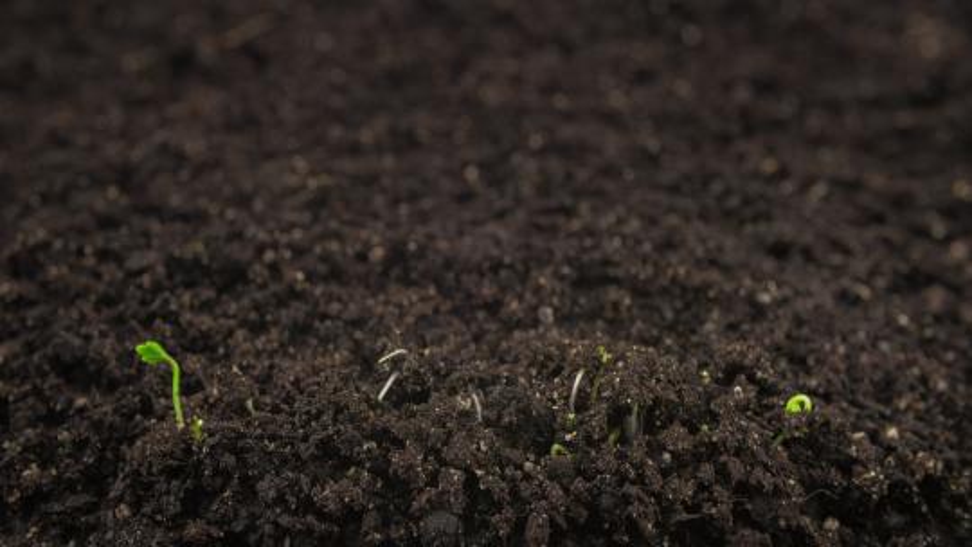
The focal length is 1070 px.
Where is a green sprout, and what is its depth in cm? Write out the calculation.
Position in the image: (164, 357)
Opposite edges: (148, 340), (200, 436)
Span in pixels = √((200 - 148)² + (436 - 340)²) = 109 px
Real span ≈ 2.4 cm
Depth = focal length × real span / span in pixels = 1070 × 2.4 / 109 = 23.6 cm
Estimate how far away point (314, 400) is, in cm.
24.6
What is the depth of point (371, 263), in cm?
29.3
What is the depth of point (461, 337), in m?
0.269
